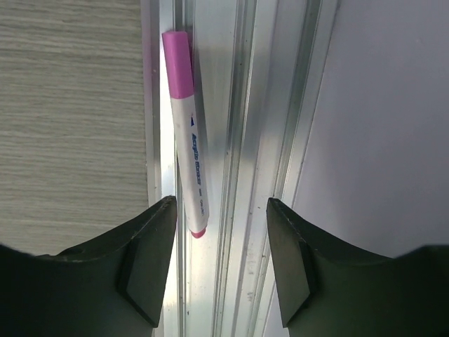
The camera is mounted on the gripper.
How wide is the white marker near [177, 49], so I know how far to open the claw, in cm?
1.3 cm.

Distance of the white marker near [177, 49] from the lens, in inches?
5.1 in.

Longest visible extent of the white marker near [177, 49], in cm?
12.2 cm.

